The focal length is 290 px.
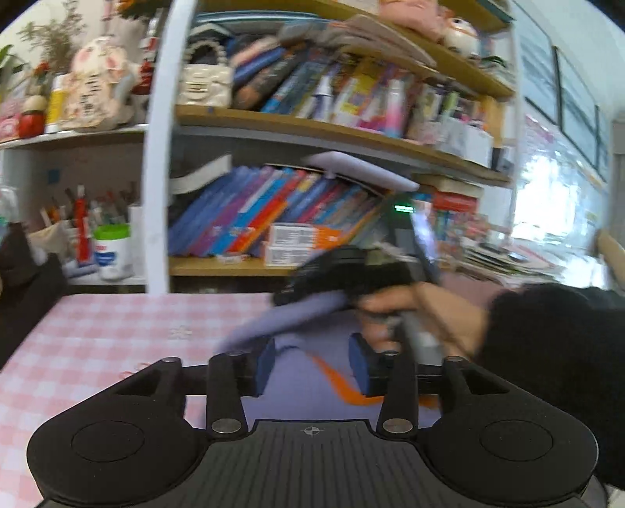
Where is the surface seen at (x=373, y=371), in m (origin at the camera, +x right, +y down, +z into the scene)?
(0.020, 0.033, 0.091)

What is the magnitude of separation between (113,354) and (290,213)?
43.9 centimetres

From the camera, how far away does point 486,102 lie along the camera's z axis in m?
0.675

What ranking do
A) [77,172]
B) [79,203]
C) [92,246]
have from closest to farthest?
[79,203] < [92,246] < [77,172]

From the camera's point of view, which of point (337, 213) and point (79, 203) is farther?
point (337, 213)

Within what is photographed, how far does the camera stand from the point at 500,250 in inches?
27.71

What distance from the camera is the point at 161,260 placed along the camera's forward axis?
1.507 feet

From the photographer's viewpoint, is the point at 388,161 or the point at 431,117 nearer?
the point at 431,117

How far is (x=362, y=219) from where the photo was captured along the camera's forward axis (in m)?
0.665

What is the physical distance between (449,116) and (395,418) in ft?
2.345

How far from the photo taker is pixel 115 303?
40.8cm

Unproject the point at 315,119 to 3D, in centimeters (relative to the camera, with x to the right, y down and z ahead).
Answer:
(0.3, -30.5, 54.0)

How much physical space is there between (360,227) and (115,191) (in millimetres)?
611

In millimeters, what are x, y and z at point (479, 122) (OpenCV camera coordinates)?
(447, -396, 624)

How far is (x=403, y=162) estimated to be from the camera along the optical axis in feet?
2.338

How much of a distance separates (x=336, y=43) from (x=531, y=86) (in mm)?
1350

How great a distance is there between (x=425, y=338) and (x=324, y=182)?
46.9 cm

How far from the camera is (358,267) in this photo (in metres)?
0.247

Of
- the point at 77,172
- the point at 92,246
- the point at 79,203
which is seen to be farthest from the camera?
the point at 77,172

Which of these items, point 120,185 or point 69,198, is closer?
point 69,198

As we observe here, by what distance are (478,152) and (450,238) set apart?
0.261m

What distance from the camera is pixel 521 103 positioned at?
64.4 cm

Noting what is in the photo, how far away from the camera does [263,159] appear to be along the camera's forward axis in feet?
2.096
